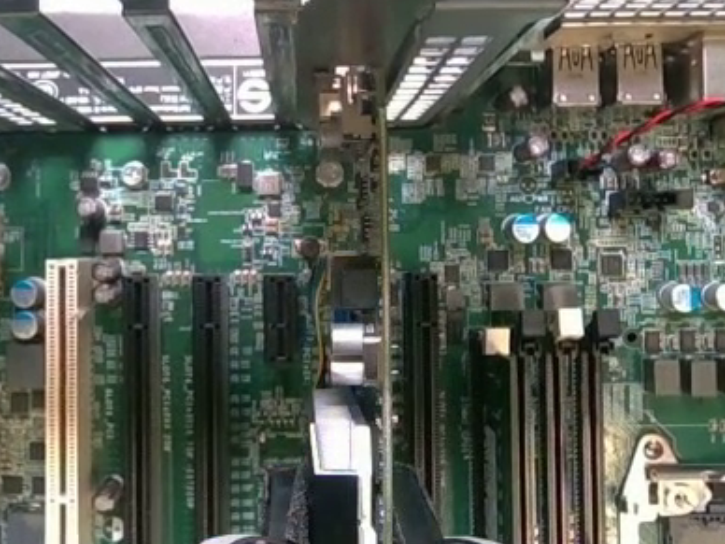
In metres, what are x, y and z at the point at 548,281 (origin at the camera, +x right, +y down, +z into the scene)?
(0.055, 0.002, 0.226)

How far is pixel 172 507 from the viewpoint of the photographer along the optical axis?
0.218 metres

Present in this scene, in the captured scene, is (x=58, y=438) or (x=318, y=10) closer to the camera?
(x=318, y=10)

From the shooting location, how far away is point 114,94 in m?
0.171

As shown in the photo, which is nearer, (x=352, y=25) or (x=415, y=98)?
(x=352, y=25)

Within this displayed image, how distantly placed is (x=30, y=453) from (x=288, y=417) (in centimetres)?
7.7

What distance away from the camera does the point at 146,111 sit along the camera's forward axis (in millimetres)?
195

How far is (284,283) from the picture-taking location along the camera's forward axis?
0.212 m

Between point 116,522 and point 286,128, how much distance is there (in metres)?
0.127

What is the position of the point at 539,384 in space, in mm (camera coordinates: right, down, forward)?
(49, 31, 217)

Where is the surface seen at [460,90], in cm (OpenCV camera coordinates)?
(2.3, -4.2, 17.1)

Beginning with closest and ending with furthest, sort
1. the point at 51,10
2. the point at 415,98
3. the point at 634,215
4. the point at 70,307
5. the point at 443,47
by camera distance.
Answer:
the point at 51,10
the point at 443,47
the point at 415,98
the point at 70,307
the point at 634,215

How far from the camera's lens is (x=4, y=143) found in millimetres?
211

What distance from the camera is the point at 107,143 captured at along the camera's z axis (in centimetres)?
21.4

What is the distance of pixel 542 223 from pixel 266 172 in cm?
8.2

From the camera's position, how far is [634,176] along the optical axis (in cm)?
22.6

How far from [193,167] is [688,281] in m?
0.151

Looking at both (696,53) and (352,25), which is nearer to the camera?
(352,25)

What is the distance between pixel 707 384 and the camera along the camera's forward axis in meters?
0.223

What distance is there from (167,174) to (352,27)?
0.364 feet

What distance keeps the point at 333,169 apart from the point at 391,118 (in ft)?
0.084

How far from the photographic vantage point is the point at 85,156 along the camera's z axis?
0.213 meters

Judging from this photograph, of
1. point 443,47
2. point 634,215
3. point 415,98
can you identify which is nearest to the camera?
point 443,47
